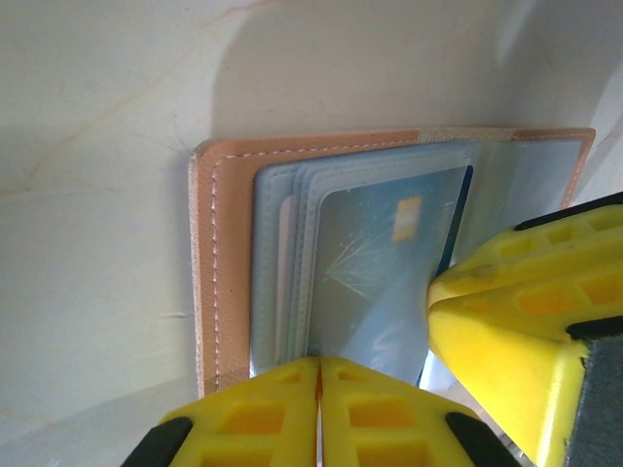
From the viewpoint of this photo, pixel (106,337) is 7 centimetres away.
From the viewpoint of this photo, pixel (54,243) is 6 centimetres away.
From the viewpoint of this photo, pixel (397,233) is 10 centimetres away.
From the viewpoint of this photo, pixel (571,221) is 11 centimetres away.
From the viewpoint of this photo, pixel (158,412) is 9 centimetres away.
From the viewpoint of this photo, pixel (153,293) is 7 centimetres away.
